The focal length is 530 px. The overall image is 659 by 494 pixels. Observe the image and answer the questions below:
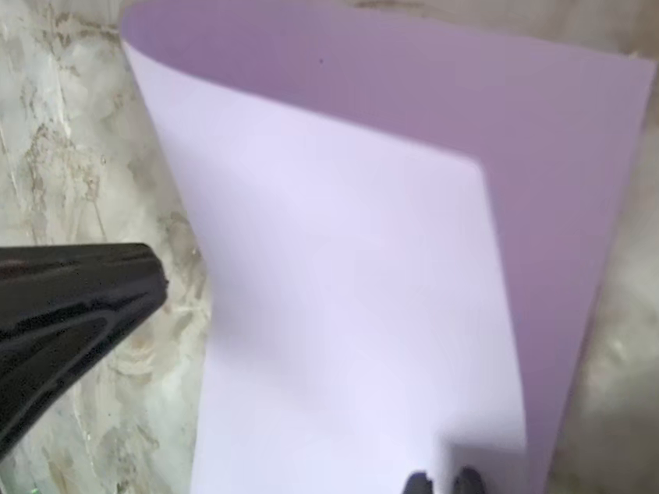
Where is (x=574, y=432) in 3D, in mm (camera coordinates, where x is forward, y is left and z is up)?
(78, -38, -27)

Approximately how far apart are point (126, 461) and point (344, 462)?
144 mm

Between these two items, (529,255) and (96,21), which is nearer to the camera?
(529,255)

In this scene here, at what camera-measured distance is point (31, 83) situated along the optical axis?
0.870ft

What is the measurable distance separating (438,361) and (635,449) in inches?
1.42

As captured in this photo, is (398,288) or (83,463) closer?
(398,288)

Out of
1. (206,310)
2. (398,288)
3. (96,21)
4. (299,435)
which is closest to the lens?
(398,288)

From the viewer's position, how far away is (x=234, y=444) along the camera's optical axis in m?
0.163

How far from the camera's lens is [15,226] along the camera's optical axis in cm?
32.0

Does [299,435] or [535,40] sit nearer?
[535,40]

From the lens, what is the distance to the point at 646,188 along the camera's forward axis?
6.3 cm

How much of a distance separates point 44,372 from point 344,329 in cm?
7.6

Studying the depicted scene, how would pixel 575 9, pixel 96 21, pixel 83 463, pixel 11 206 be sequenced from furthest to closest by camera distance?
pixel 11 206 > pixel 83 463 > pixel 96 21 > pixel 575 9

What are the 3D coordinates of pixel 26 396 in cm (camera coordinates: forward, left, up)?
(14.5, 6.7, -3.2)

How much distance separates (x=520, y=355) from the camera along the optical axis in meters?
0.083

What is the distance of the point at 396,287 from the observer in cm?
10.2

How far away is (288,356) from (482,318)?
60mm

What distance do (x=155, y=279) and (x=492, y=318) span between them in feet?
0.300

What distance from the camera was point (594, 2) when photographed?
0.064 m

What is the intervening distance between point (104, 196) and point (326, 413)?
0.132 metres

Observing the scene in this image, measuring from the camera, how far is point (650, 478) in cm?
7.0

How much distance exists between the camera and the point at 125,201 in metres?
0.202

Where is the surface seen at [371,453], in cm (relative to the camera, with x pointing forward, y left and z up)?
(11.6, -1.0, -4.1)
